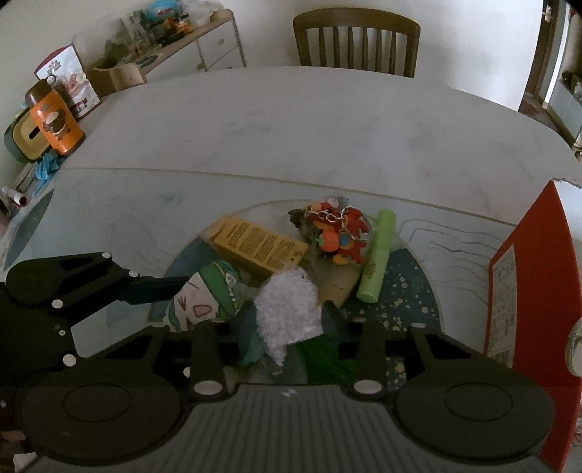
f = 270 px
Operator: If I'm looking through this camera, how far away is the red keychain toy near x=338, y=233, in cm?
Robot: About 18.8 centimetres
Operator: Which is closer: the green tube near x=377, y=266, the wooden chair near x=358, y=19?
Robot: The green tube
Operator: Does the green tassel near x=327, y=360 lie beyond 9 centimetres of the camera?
Robot: Yes
Operator: what is distance of the white oval table near x=309, y=127 to the camera
Answer in cm.
Robot: About 31.8 centimetres
Operator: Ranking the yellow box near x=258, y=247 and the cartoon-face cushion near x=204, y=298 by distance from the camera, which comes out farther?
Robot: The yellow box
